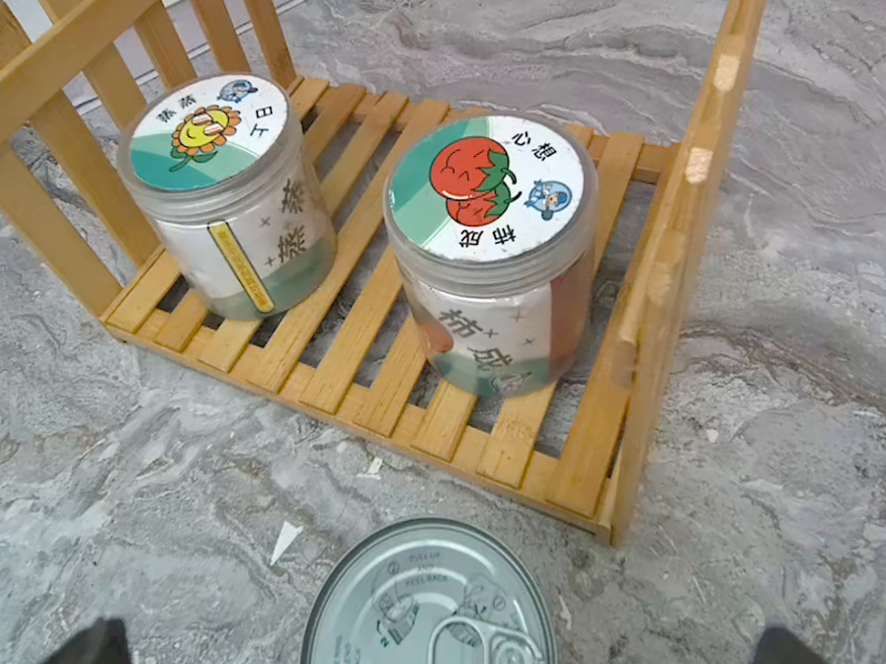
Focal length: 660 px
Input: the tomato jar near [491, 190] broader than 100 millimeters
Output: no
